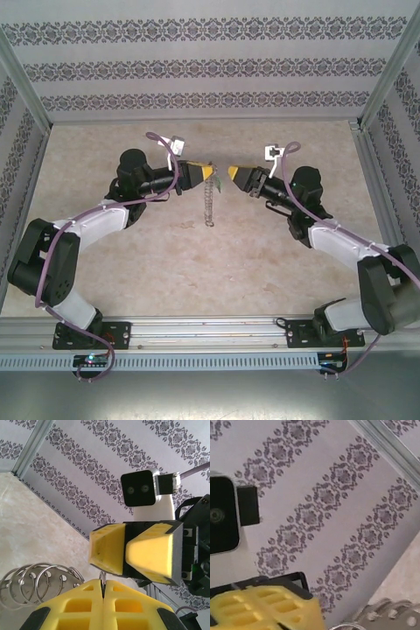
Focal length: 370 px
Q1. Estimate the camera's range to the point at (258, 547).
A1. The depth is 30 inches.

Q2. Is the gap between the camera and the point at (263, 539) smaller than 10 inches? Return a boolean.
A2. False

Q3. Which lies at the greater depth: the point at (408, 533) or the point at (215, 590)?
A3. the point at (408, 533)

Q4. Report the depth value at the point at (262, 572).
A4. Around 30 inches.

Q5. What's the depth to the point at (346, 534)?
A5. Roughly 32 inches.

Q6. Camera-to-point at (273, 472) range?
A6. 31 inches, roughly.

